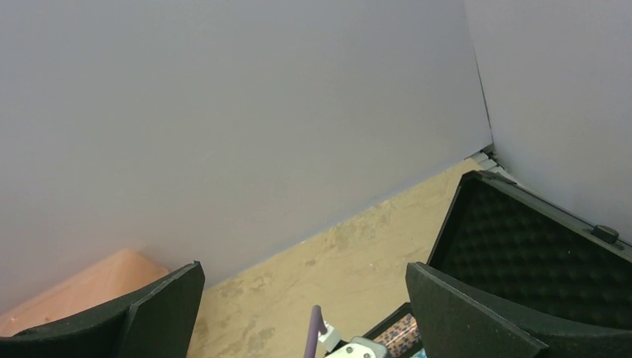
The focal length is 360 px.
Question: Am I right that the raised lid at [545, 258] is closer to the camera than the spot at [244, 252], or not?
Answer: yes

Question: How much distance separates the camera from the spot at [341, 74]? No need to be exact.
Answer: 633 millimeters

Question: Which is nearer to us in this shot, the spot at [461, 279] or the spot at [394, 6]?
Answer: the spot at [461, 279]

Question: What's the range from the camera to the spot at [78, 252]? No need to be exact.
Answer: 713 millimeters

